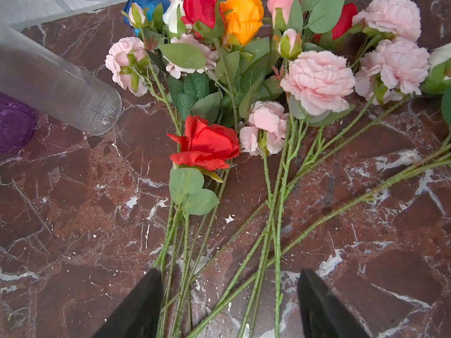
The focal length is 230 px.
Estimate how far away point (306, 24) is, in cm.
27.6
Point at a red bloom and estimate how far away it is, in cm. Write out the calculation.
Position in the image: (199, 4)
Opposite edges: (183, 3), (215, 7)
Apparent size = √((215 - 183)² + (7 - 3)²) = 32 px
True size ≈ 3.9 cm
Depth = focal length × true size / apparent size = 230 × 3.9 / 32 = 28.0 cm
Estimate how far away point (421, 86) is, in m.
0.27
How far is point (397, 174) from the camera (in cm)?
26.5
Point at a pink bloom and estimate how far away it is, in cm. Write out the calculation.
Position in the image: (319, 80)
Opposite edges: (288, 70), (348, 94)
Apparent size = √((348 - 288)² + (94 - 70)²) = 65 px
True size ≈ 6.5 cm
Depth = focal length × true size / apparent size = 230 × 6.5 / 65 = 23.0 cm
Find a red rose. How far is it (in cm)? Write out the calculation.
Position in the image: (210, 145)
Opposite edges: (198, 166), (208, 121)
Apparent size = √((208 - 198)² + (166 - 121)²) = 46 px
True size ≈ 5.2 cm
Depth = focal length × true size / apparent size = 230 × 5.2 / 46 = 26.0 cm
